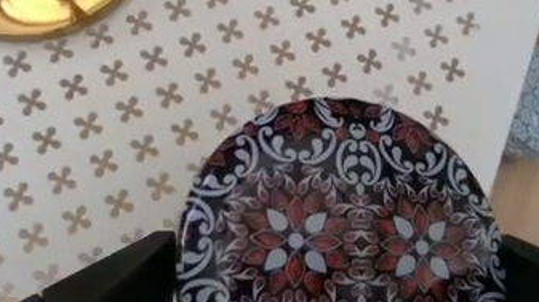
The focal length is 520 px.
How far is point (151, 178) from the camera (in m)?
0.137
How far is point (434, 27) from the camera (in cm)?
15.7
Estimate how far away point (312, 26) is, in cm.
15.1
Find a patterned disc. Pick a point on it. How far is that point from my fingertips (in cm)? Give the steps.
Where the fingertips would meet: pixel (329, 255), depth ≈ 11.0 cm
Patterned disc: pixel (343, 274), depth ≈ 9.0 cm
Forward = object depth - fingertip depth = 9.0 - 11.0 = -2.0 cm
Right of the fingertips ≈ 0.1 cm
Down from the fingertips ≈ 0.0 cm
Straight-line distance = √(forward² + right² + down²) = √((-2.0)² + 0.1² + 0.0²) = 2.0 cm
